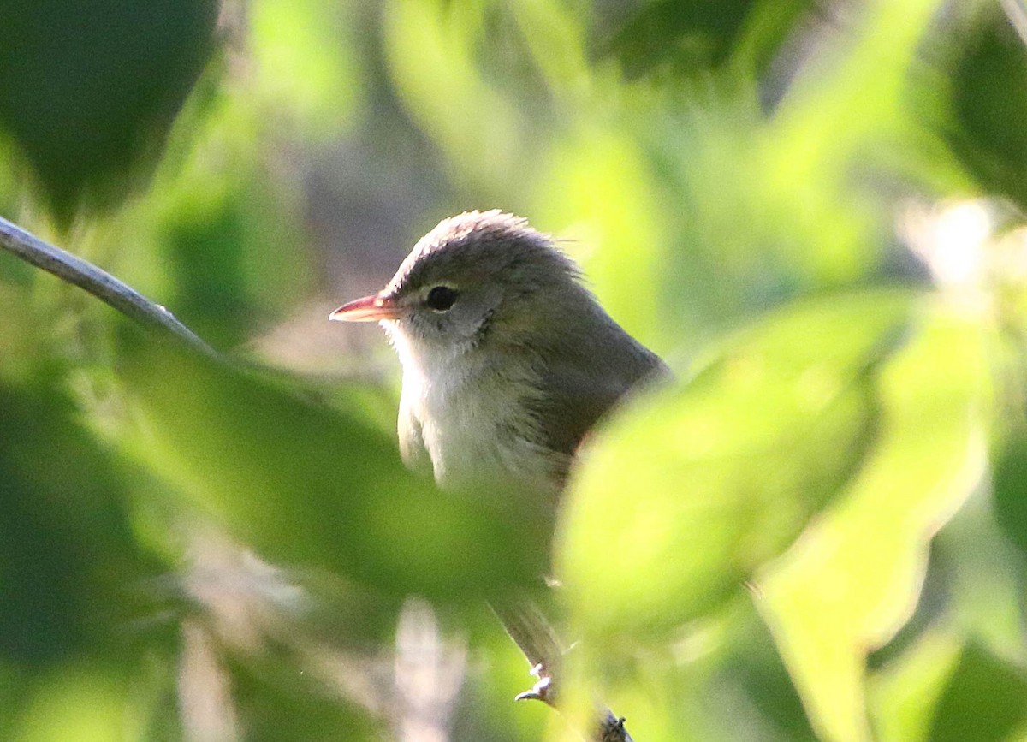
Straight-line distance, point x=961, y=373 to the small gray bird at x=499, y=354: 15.8cm.
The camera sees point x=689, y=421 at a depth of 14.0cm.
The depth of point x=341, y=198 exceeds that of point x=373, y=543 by 27.6cm.
